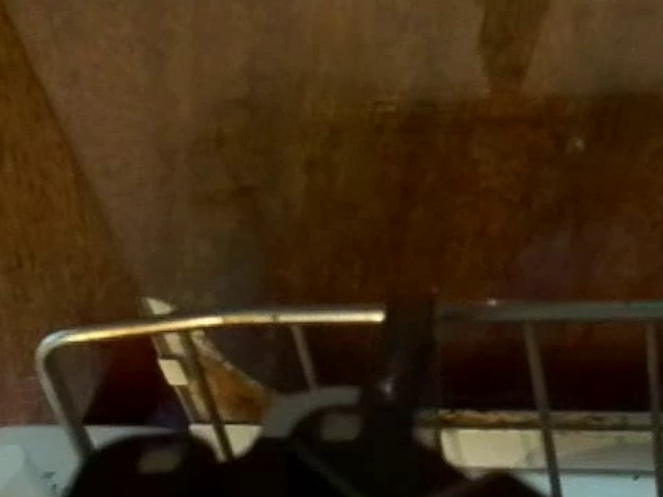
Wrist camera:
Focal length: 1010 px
Of the surface at (264, 295) and the surface at (464, 124), the more distant from the viewpoint is the surface at (264, 295).
Measured from the camera, the surface at (306, 69) is 22.3 centimeters away.
In this image, the depth of the surface at (35, 77) is roughly 24.5 centimeters.
From where the picture was taken, the surface at (276, 353) is about 27.3 centimeters away.
